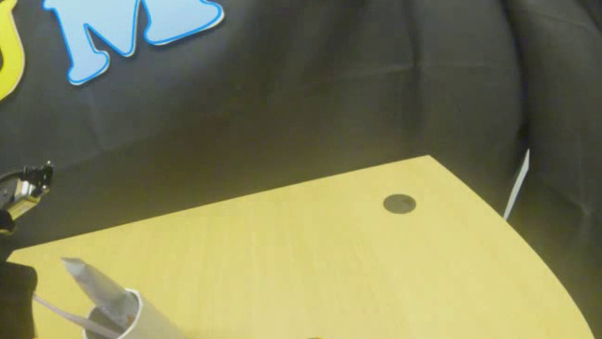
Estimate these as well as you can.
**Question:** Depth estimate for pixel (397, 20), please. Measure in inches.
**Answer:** ~20.2 inches

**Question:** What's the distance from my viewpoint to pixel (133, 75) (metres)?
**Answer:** ~0.500 metres

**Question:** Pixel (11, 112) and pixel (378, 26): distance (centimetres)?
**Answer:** ~86.2 centimetres

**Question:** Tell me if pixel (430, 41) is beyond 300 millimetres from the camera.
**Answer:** yes

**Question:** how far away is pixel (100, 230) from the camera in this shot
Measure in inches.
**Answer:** ~24.6 inches

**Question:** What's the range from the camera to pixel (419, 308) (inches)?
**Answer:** ~11.6 inches

